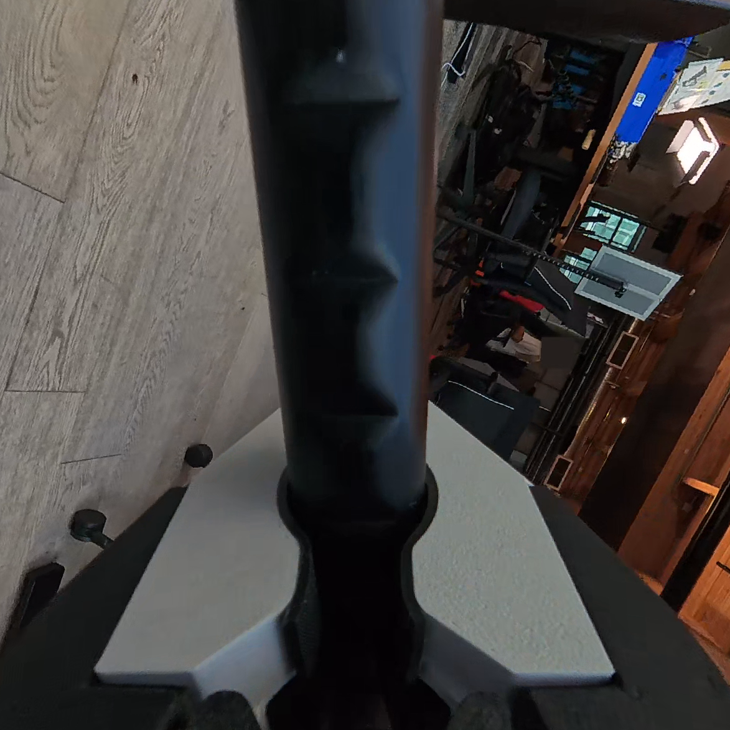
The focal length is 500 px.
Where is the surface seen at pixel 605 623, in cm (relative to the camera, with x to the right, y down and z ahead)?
(3.3, 3.6, 6.5)

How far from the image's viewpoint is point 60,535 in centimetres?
100.7

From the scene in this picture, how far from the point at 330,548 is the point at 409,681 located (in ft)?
0.087

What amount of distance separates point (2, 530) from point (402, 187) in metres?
1.080

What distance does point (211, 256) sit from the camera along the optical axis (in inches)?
45.00

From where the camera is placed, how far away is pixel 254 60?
0.064m

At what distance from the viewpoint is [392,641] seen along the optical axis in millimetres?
85

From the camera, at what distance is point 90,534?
39.70 inches

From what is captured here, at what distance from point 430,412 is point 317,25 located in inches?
2.97

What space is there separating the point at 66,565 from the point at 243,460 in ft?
4.014

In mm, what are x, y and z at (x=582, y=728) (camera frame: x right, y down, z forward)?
(25, 42, 52)

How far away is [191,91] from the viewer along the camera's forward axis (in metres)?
0.924

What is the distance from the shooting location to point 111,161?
82.1 centimetres

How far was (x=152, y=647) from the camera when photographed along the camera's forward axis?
6.2 cm

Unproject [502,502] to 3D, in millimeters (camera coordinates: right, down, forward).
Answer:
(25, 26, 88)

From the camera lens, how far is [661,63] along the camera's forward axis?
1.996m
